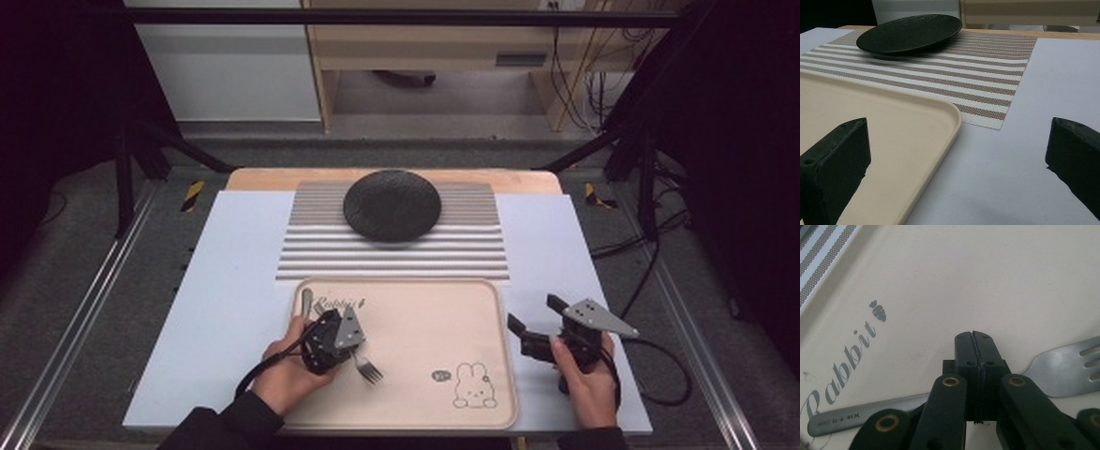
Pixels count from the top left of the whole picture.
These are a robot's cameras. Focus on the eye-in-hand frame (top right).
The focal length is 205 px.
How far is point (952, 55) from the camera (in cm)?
33.8
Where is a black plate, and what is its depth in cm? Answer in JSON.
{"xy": [909, 31], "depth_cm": 43.2}
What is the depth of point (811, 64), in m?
0.386
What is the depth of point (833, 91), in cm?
28.8
